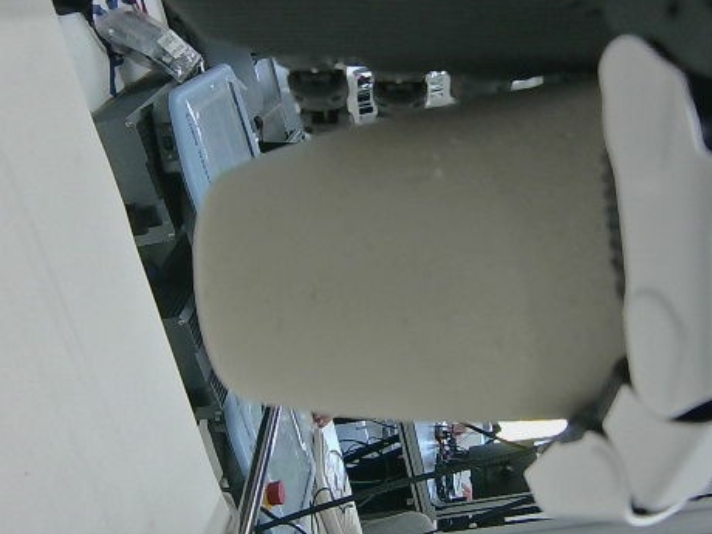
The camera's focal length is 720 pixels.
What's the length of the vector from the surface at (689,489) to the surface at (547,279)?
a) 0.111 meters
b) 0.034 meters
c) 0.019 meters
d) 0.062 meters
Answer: b
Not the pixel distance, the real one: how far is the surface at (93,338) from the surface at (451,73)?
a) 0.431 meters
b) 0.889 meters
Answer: a
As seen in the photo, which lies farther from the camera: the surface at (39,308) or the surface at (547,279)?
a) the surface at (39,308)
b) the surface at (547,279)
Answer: a
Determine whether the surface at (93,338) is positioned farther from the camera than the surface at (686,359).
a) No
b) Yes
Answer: b
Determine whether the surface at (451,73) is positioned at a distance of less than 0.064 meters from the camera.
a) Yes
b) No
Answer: b
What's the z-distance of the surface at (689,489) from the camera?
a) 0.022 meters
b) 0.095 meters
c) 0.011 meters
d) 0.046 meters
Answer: b
